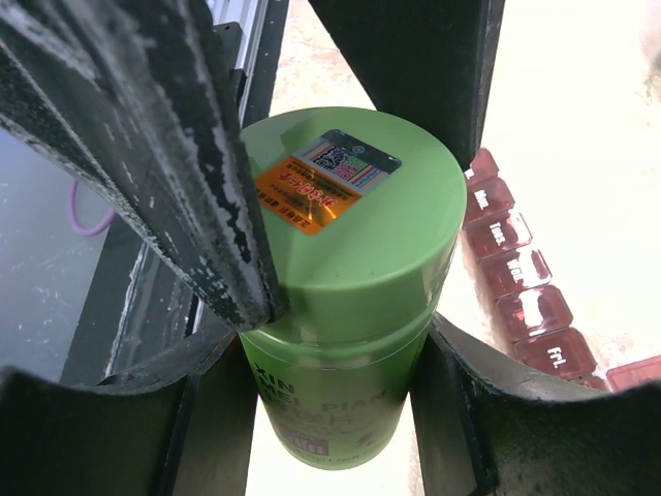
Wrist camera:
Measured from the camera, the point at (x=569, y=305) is 10.5 in away.
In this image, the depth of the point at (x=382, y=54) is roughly 3.2 in.
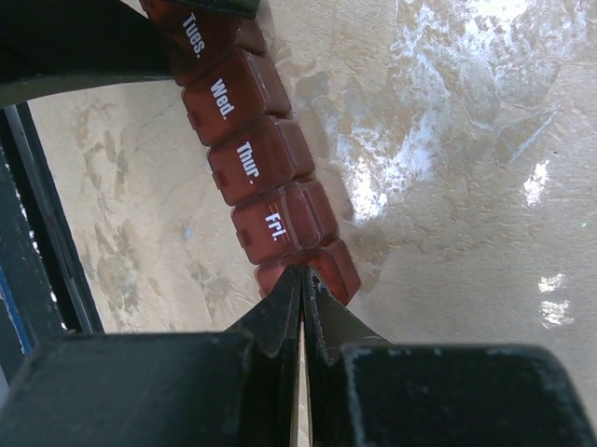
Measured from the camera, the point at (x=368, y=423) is 1.2 in away.
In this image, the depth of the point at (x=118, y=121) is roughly 8.3 in.
